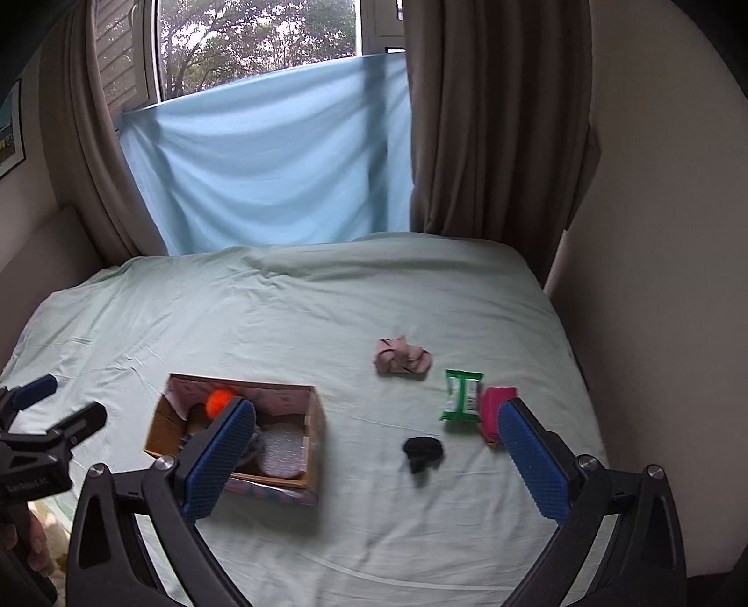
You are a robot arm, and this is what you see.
Which would a vertical shutter slit moving right-to-left across the frame expose last, the green packet near column 463, row 384 or the orange pom-pom?
A: the orange pom-pom
B: the green packet

A

Is the orange pom-pom more or less of a hazard to an arm working on the right side of the view than to one on the left?
A: more
B: less

B

